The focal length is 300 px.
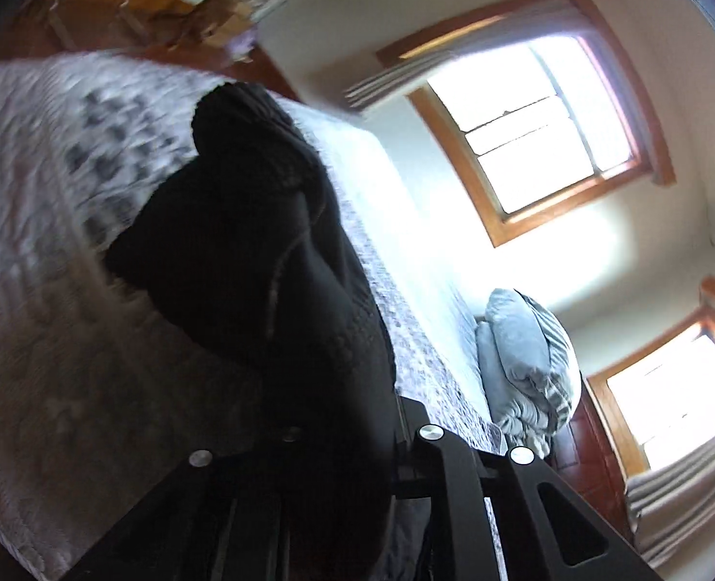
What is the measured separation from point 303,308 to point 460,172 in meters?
2.19

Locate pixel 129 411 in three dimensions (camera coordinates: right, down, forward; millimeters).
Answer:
(-140, 73, 131)

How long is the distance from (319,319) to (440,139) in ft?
7.18

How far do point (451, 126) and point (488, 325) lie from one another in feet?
4.64

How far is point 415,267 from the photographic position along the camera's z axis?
1.02m

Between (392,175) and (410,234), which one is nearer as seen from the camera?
(410,234)

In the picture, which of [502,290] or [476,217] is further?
[476,217]

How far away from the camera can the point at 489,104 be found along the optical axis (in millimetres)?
1777

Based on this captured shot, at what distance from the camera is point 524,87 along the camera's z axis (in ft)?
5.34

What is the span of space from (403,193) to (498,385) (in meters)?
1.01

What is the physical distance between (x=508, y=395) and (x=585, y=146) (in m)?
2.06

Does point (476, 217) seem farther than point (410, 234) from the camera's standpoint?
Yes

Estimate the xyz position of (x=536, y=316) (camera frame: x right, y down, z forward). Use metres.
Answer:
(0.984, 0.136, 1.411)

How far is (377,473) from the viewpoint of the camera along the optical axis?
6.8 cm

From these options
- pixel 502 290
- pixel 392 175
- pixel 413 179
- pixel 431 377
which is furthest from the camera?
pixel 413 179

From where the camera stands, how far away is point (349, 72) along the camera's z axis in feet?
5.91

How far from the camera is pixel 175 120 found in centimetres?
25.5

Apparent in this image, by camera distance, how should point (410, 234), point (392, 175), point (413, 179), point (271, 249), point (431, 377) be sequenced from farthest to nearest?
point (413, 179), point (392, 175), point (410, 234), point (431, 377), point (271, 249)

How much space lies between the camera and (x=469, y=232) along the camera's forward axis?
209.2 cm

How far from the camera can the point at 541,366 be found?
1.07m

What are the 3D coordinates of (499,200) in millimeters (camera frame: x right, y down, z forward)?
(1100, -707, 2046)

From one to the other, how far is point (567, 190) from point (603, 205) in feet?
1.20

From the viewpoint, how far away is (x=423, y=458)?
72mm
